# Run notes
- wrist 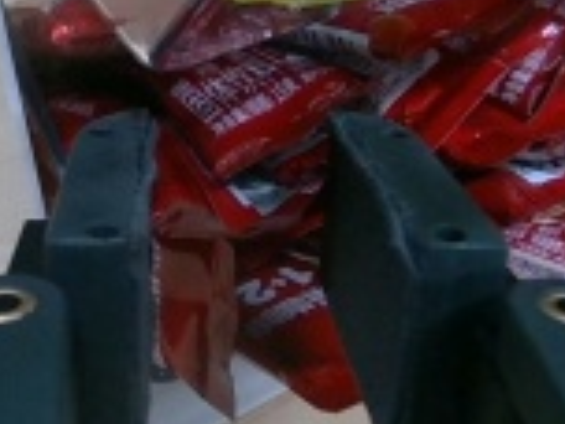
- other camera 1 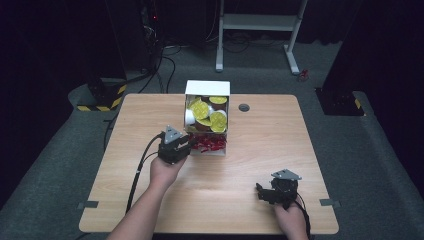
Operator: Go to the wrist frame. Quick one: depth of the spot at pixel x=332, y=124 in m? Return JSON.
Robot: {"answer_m": 0.106}
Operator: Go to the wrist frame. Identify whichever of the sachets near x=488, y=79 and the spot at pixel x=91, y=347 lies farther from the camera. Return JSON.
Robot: {"answer": "sachets near x=488, y=79"}
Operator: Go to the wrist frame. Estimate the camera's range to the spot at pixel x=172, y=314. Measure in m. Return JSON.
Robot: {"answer_m": 0.104}
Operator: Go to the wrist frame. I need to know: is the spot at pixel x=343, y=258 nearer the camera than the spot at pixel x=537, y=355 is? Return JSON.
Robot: {"answer": false}
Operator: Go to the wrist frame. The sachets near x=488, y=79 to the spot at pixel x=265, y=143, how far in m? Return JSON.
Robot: {"answer_m": 0.034}
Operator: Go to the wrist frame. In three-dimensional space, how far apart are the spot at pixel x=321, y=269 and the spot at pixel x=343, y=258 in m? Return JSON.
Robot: {"answer_m": 0.010}
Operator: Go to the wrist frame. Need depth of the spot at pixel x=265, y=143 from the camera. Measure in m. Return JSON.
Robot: {"answer_m": 0.104}
